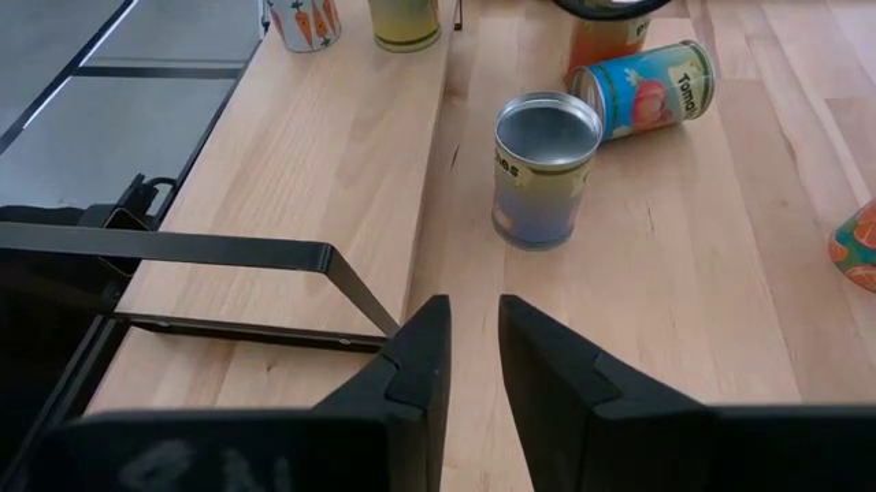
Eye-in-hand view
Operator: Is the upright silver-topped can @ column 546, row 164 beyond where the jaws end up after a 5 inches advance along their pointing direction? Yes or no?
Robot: Yes.
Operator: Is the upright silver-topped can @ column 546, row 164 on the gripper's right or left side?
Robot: right
